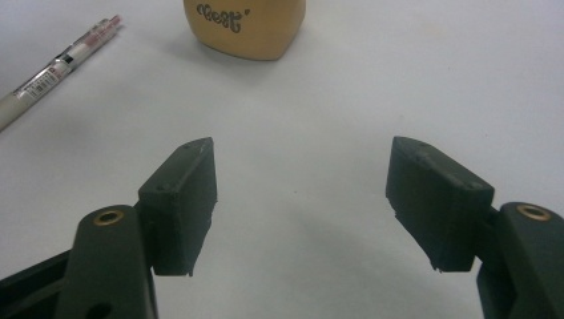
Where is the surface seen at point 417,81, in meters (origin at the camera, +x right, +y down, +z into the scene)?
(0.091, -0.052, 0.194)

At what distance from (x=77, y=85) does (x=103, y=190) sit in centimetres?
9.0

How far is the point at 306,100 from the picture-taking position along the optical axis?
186mm

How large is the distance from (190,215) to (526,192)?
0.556 feet

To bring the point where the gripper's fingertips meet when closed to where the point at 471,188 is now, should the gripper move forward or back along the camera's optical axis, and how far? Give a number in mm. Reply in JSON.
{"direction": "back", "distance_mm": 43}

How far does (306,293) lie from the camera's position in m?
0.13

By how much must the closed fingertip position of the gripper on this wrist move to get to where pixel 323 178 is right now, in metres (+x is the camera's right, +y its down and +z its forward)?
(0.014, 0.004, 0.044)

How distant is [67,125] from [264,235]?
5.61 inches

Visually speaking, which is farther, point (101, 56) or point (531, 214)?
point (101, 56)

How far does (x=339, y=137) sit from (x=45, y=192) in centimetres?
16.5

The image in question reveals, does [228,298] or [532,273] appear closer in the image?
[532,273]

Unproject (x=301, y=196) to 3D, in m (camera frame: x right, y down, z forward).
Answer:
(0.010, 0.019, 0.152)

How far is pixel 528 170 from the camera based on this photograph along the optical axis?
0.516 ft

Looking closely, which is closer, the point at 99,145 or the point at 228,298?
the point at 228,298

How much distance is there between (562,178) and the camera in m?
0.15

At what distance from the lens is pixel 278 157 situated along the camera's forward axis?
0.16m

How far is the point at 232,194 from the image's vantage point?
15.2cm

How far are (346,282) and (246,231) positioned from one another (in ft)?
0.17

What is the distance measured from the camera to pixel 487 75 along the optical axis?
19.6 cm

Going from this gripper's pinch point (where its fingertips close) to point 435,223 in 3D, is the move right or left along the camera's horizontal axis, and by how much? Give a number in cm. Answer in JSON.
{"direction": "right", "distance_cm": 3.2}

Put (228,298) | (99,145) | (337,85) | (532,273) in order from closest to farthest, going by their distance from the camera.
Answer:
(532,273) < (228,298) < (99,145) < (337,85)

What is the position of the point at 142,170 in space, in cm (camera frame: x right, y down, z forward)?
(-7.7, 0.6, 16.1)

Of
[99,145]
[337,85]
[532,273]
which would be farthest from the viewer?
[337,85]

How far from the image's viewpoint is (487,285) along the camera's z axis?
0.07 meters

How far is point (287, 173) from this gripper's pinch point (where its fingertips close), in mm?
47

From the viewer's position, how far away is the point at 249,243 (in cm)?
13.9

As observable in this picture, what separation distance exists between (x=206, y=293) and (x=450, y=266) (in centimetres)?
9.9
